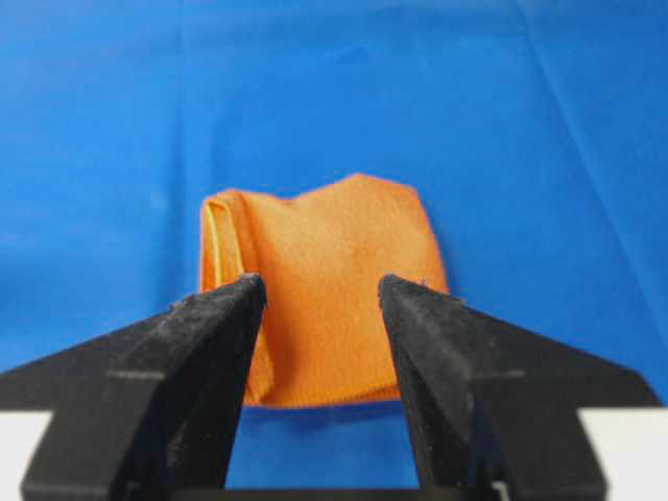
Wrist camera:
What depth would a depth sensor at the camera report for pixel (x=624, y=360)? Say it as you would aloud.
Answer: Thirty-seven centimetres.
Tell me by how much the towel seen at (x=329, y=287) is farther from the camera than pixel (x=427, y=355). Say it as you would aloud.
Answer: Twenty-eight centimetres.
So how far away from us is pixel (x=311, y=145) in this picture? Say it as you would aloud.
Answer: Forty-eight centimetres.
